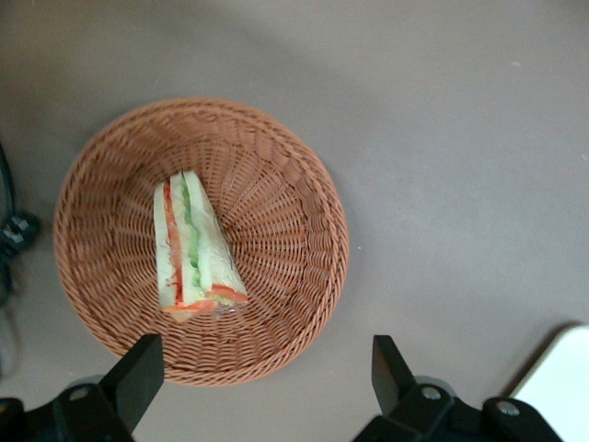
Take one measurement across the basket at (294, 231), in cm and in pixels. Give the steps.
Real span: about 28.9 cm
Edge pixels: (68, 174), (335, 305)
Apparent span = sqrt((335 - 68)^2 + (305 - 174)^2) = 297 px
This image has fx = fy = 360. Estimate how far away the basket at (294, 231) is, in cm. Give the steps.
Distance from the camera = focal length * real span / apparent span = 360 * 28.9 / 297 = 35.0 cm
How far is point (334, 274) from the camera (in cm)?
34.7
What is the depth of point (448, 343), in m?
0.422
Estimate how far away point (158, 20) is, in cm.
36.9
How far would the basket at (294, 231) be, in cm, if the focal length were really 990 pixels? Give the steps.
Distance from the camera = focal length * real span / apparent span = 990 * 28.9 / 297 = 96.3 cm
